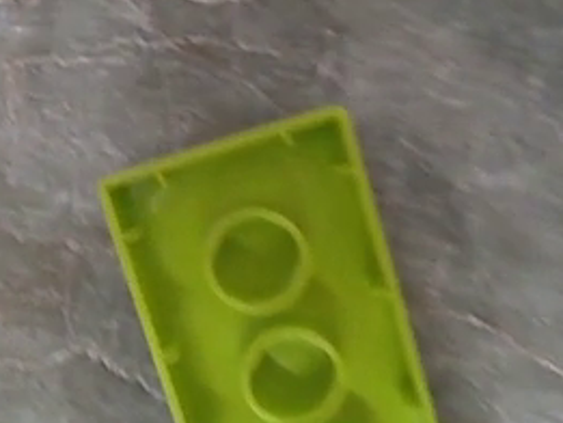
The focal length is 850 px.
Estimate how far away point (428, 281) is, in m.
0.119
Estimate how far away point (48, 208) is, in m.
0.119
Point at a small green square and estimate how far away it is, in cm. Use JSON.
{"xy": [249, 240], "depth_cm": 11.7}
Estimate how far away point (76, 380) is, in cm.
12.3
